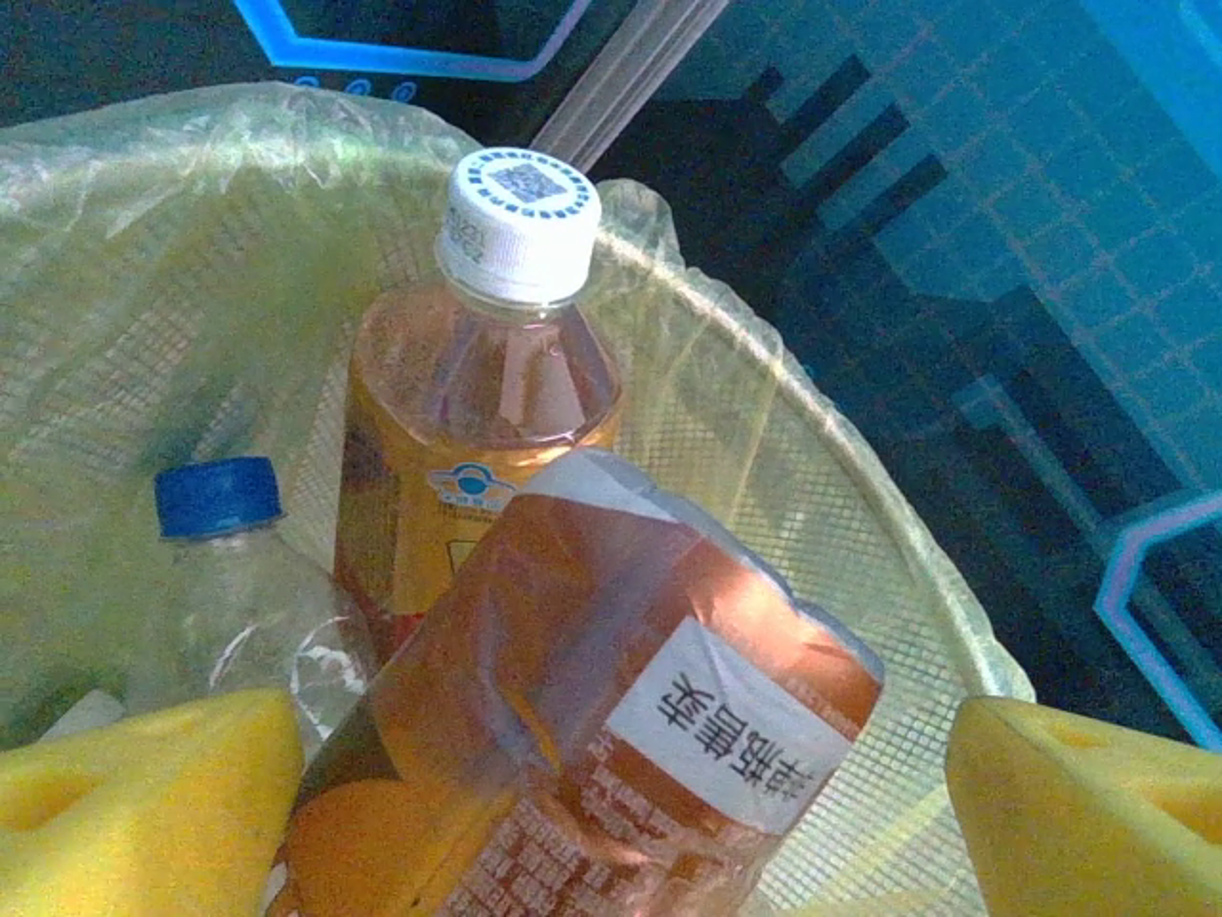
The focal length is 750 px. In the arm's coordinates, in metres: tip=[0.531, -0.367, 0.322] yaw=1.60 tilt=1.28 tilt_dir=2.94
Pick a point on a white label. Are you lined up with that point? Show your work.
White label: at (732, 723)
Where the gripper would land, going straight down: (621, 730)
Offset right in the image ~ -0.001 m
Offset up in the image ~ -0.005 m
Image right, in the arm's axes = (cos(yaw), sin(yaw)) = (cos(1.60), sin(1.60)) = (-0.029, 1.000)
Image up, in the arm's axes = (-sin(yaw), cos(yaw)) = (-1.000, -0.029)
Move = offset right * image right + offset up * image up = -0.001 * (-0.029, 1.000) + (-0.005) * (-1.000, -0.029) = (0.005, -0.001) m
Goal = tip + move = (0.531, -0.367) + (0.005, -0.001) = (0.536, -0.368) m
Length of the move = sqrt(0.005**2 + (-0.001)**2) = 0.005 m
Lined up (within 0.02 m)? 0.005 < 0.02, so yes
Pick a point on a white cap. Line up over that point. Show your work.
White cap: at (516, 239)
Where the gripper would land, going straight down: (621, 730)
Offset right in the image ~ -0.027 m
Offset up in the image ~ 0.084 m
Image right, in the arm's axes = (cos(yaw), sin(yaw)) = (cos(1.60), sin(1.60)) = (-0.029, 1.000)
Image up, in the arm's axes = (-sin(yaw), cos(yaw)) = (-1.000, -0.029)
Move = offset right * image right + offset up * image up = -0.027 * (-0.029, 1.000) + 0.084 * (-1.000, -0.029) = (-0.083, -0.029) m
Goal = tip + move = (0.531, -0.367) + (-0.083, -0.029) = (0.448, -0.396) m
Length of the move = sqrt((-0.083)**2 + (-0.029)**2) = 0.088 m
Lined up to begin with (within 0.02 m)? 0.088 >= 0.02, so no
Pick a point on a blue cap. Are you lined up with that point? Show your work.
Blue cap: at (220, 497)
Where the gripper would land, going straight down: (621, 730)
Offset right in the image ~ -0.048 m
Offset up in the image ~ 0.084 m
Image right, in the arm's axes = (cos(yaw), sin(yaw)) = (cos(1.60), sin(1.60)) = (-0.029, 1.000)
Image up, in the arm's axes = (-sin(yaw), cos(yaw)) = (-1.000, -0.029)
Move = offset right * image right + offset up * image up = -0.048 * (-0.029, 1.000) + 0.084 * (-1.000, -0.029) = (-0.083, -0.050) m
Goal = tip + move = (0.531, -0.367) + (-0.083, -0.050) = (0.448, -0.417) m
Length of the move = sqrt((-0.083)**2 + (-0.050)**2) = 0.097 m
Lined up (within 0.02 m)? 0.097 >= 0.02, so no
